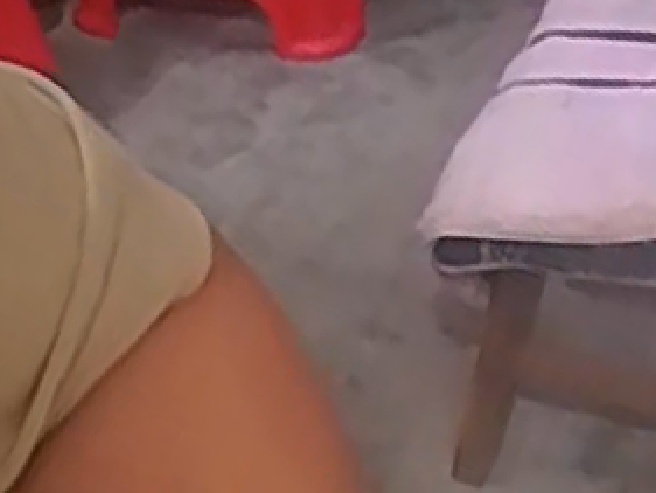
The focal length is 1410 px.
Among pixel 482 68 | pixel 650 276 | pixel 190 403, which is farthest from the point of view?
pixel 482 68

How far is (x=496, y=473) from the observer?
1.148 m

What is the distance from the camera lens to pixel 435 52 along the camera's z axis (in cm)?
158.8

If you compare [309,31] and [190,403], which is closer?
[190,403]

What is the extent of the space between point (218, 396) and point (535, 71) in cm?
73.6

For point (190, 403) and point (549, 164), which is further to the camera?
point (549, 164)

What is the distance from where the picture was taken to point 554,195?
915mm

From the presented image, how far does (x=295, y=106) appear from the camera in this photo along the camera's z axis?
166.6cm

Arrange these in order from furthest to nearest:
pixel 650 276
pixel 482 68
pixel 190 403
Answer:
1. pixel 482 68
2. pixel 650 276
3. pixel 190 403

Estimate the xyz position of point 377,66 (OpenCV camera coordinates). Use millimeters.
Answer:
(57, -208, 1629)

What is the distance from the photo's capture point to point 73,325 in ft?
1.000

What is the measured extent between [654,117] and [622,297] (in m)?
0.343

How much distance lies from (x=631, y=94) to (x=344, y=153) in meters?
0.705

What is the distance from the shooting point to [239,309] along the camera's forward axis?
0.339 meters

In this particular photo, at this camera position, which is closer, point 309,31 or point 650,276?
point 650,276

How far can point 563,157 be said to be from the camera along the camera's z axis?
0.942 m

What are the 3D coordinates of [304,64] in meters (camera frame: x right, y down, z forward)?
(-0.027, -0.213, 1.659)

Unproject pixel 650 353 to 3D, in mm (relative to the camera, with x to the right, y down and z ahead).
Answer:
(290, 98, 1252)

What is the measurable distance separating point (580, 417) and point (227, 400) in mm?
914

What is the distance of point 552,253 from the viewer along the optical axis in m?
0.904

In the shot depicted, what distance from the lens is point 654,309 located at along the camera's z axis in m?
1.241

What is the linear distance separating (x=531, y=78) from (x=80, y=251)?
73.9cm

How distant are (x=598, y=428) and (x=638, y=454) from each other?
0.137ft
